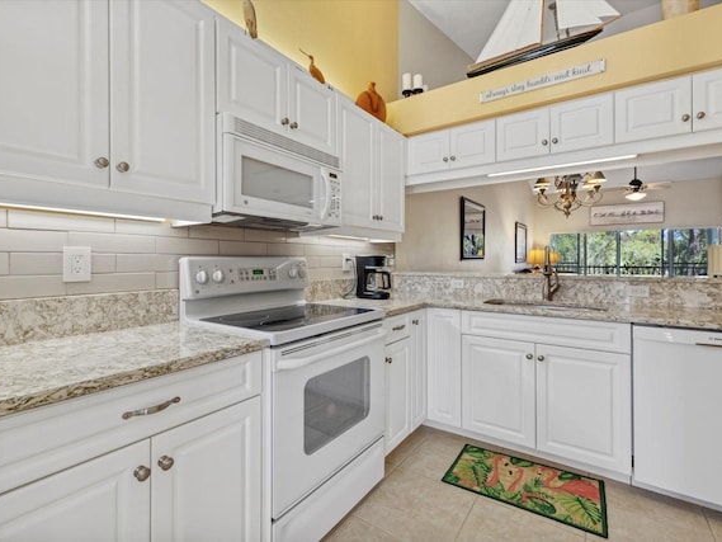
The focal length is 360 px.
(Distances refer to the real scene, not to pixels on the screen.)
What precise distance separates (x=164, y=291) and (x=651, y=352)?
2276mm

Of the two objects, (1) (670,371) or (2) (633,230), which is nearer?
(1) (670,371)

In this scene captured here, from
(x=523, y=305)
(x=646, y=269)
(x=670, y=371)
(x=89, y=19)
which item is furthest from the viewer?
(x=646, y=269)

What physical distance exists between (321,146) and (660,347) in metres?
1.96

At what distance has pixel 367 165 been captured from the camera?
2.34 m

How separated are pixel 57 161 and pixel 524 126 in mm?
2284

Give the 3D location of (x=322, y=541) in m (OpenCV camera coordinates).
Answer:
(-0.16, 1.15, 1.55)

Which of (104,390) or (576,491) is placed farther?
(576,491)

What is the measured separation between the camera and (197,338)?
1310 millimetres

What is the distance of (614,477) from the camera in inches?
73.1

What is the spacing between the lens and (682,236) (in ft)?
20.7

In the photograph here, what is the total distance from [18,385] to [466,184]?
100 inches

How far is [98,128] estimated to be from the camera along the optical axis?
115 cm

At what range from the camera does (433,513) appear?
67.4 inches

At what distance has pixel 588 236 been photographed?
23.5ft

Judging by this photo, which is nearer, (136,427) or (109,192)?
(136,427)

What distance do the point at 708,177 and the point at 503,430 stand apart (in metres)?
6.86

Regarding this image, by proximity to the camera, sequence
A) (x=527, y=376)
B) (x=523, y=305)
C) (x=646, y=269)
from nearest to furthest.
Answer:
(x=527, y=376) < (x=523, y=305) < (x=646, y=269)

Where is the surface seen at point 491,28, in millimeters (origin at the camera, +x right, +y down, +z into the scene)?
(1301, -2406, 3544)

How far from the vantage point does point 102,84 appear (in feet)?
3.81

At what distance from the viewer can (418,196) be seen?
328 centimetres

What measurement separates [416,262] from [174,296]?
84.4 inches

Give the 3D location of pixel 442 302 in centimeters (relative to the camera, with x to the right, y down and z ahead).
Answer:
(54, 21, 236)
